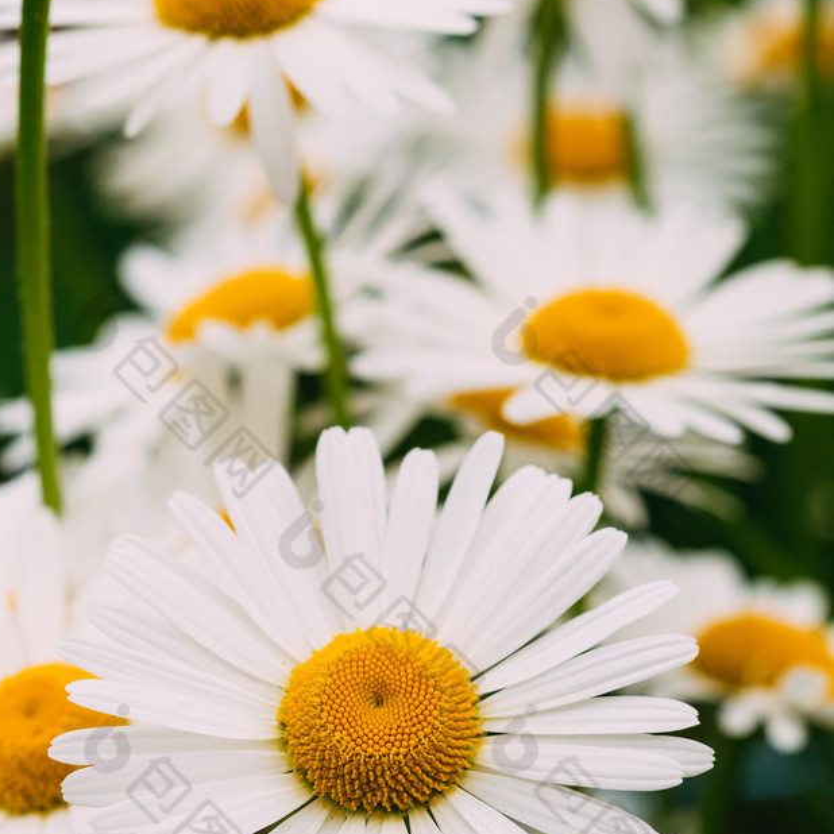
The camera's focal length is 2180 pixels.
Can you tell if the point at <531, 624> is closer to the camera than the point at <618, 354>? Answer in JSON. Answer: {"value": true}
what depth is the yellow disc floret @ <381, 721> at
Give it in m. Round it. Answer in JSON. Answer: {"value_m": 0.22}
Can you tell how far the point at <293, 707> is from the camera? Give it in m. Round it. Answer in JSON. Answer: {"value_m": 0.22}
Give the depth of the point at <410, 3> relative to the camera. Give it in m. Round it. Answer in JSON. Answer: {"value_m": 0.25}
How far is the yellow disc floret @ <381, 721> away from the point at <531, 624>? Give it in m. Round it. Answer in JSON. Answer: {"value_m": 0.02}
